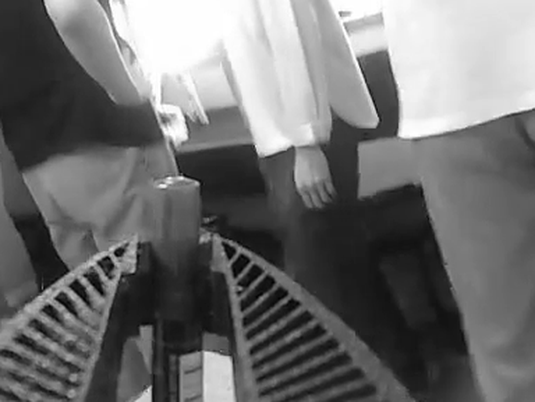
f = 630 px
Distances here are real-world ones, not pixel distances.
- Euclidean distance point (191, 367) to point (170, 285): 1.7 centimeters
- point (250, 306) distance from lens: 11.0 centimeters
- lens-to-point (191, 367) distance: 13.2 centimeters
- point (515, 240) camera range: 75.4 centimeters
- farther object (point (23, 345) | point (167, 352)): point (167, 352)
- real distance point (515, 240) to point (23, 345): 73.1 centimeters
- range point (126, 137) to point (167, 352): 104.5 centimeters
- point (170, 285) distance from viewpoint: 13.0 centimeters
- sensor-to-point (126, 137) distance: 113.8 centimeters
